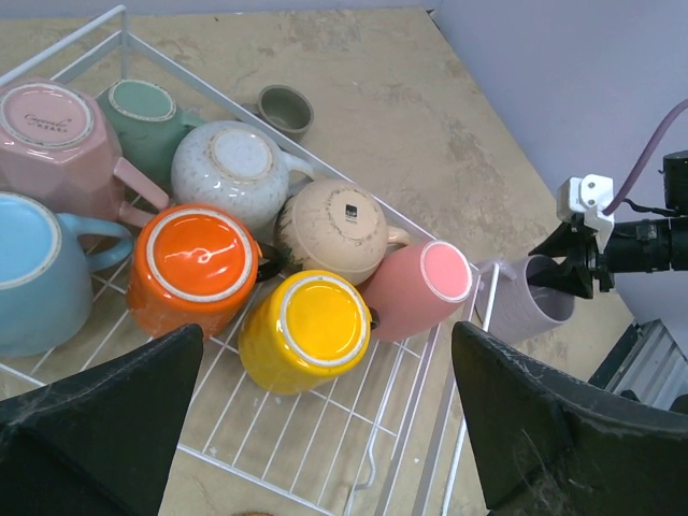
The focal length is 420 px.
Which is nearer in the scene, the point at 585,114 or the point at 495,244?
the point at 495,244

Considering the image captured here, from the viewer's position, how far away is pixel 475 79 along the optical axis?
2.723ft

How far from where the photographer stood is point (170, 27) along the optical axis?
51.2 cm

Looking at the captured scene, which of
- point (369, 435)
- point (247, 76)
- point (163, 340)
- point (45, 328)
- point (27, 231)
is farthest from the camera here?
point (247, 76)

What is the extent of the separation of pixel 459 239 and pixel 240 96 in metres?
0.353

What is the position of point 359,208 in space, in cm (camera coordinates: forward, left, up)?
(35.9, -0.9, 4.6)

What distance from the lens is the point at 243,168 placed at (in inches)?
12.84

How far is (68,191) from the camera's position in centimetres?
26.1

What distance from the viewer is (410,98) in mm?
678

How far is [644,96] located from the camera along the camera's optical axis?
0.646 metres

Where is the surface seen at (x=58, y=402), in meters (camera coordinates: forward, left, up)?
(0.079, 0.056, -0.027)

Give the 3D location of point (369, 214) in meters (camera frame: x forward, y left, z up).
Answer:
(0.362, -0.017, 0.041)

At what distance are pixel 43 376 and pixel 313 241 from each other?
0.780ft

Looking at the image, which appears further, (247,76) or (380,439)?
(247,76)

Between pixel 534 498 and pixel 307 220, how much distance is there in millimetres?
280

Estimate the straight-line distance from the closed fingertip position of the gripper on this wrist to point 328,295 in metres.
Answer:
0.172

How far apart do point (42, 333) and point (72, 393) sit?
0.745 feet

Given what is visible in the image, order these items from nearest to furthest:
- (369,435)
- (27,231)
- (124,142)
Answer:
(27,231) → (124,142) → (369,435)

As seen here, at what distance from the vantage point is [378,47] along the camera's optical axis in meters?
0.693

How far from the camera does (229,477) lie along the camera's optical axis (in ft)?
1.175

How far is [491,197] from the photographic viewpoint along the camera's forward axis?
26.72 inches

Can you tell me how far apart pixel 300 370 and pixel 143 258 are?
12.8cm

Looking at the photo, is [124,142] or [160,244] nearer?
[160,244]

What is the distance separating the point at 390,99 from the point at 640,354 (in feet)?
1.943

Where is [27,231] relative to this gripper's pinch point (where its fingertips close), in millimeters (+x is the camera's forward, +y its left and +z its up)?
(76, 167, 41)

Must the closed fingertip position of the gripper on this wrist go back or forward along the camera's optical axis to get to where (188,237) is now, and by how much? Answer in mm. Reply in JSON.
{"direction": "forward", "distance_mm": 139}

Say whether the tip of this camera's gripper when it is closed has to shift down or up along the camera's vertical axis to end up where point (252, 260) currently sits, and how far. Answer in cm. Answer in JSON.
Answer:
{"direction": "up", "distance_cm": 2.5}
